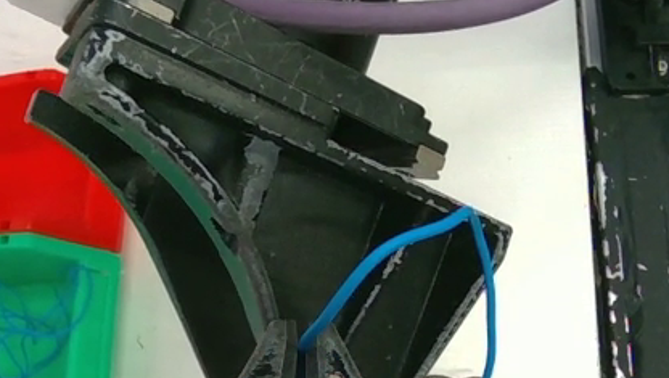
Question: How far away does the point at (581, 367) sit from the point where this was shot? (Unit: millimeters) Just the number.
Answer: 434

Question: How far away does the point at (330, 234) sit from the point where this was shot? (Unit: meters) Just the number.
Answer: 0.157

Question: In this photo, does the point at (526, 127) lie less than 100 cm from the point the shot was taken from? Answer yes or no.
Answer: yes

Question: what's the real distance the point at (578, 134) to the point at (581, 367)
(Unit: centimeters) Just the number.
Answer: 16.4

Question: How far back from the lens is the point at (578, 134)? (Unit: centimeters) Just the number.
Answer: 49.7

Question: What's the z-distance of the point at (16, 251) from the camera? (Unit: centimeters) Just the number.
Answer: 44.0

